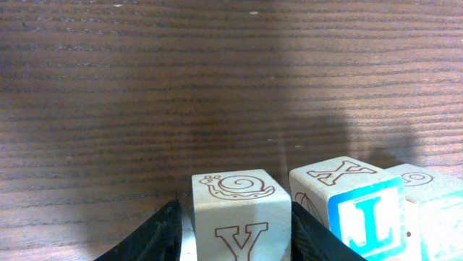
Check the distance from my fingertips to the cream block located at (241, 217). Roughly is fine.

1 in

